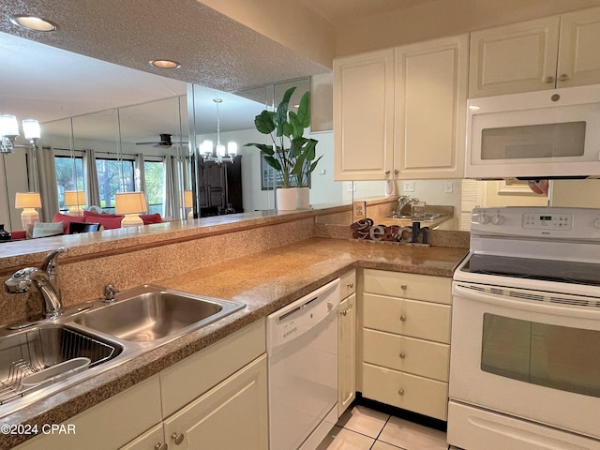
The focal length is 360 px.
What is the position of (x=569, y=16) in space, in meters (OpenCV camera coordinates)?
(1.27, -0.99, 1.69)

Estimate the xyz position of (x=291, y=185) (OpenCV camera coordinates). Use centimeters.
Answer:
(-7, -30, 269)

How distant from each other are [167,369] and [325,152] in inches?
133

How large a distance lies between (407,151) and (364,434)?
158cm

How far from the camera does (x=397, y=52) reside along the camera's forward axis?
2123 mm

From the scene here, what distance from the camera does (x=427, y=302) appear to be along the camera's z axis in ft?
5.70

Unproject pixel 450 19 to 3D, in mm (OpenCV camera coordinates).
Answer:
(907, -1241, 2160)

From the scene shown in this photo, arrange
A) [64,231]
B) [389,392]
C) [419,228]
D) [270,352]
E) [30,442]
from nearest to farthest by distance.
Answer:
[30,442] → [270,352] → [389,392] → [419,228] → [64,231]

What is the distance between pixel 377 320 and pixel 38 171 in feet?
24.9

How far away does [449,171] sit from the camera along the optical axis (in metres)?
2.04

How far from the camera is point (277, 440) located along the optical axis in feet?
4.37

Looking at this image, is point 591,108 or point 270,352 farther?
point 591,108

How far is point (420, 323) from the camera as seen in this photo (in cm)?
176

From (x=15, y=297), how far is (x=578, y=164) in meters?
2.23

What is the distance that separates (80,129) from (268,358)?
7159 millimetres

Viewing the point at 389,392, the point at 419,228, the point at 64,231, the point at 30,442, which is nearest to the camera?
the point at 30,442

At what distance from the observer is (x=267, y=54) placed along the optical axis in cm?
227

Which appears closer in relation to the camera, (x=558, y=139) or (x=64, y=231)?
(x=558, y=139)

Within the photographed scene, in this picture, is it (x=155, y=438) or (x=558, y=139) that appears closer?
(x=155, y=438)

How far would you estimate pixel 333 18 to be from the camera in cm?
244

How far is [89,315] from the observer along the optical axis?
3.87ft

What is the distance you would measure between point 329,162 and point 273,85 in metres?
1.38

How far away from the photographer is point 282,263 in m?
1.82
